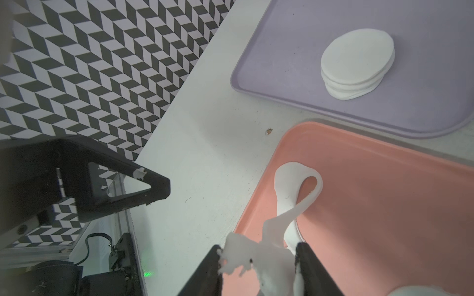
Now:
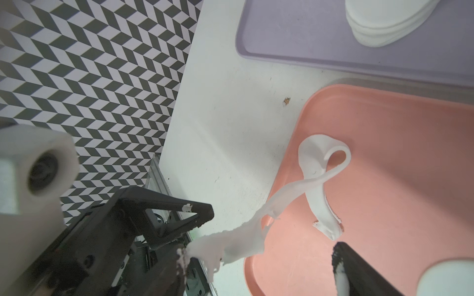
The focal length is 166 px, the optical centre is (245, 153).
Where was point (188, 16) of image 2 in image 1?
[192, 52]
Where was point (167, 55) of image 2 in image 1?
[164, 77]
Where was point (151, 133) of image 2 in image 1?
[125, 145]
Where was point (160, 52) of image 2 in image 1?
[157, 73]
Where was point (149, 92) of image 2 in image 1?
[137, 105]
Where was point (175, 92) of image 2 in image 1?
[163, 111]
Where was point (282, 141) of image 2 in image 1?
[260, 165]
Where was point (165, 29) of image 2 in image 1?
[168, 56]
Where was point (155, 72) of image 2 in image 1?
[147, 89]
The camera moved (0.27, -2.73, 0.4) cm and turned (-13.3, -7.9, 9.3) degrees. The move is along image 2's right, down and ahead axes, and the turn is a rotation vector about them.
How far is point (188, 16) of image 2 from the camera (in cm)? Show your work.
Same point in image 1: (192, 52)
Lens distortion: small, but non-square pixels can throw off triangulation
Depth by eye ≈ 41.7 cm
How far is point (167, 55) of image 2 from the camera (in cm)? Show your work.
Same point in image 1: (164, 77)
Lens distortion: small, but non-square pixels can throw off triangulation
Depth by eye ≈ 43.7 cm
